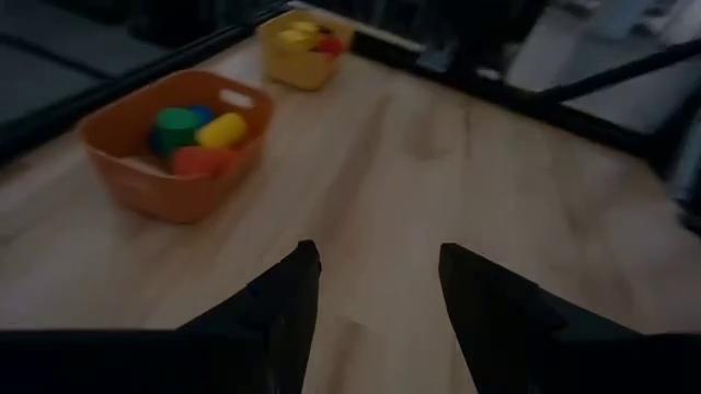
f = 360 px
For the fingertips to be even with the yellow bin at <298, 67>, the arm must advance 41.3 cm.
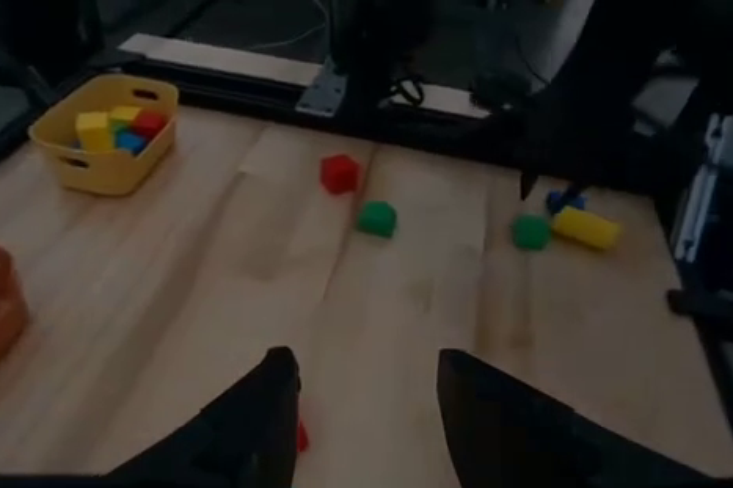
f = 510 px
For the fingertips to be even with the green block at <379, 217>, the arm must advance 40.5 cm.
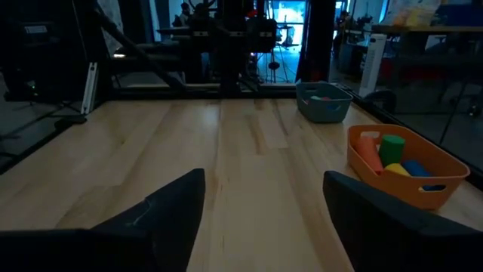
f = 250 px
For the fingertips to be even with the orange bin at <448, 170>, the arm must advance 18.9 cm.
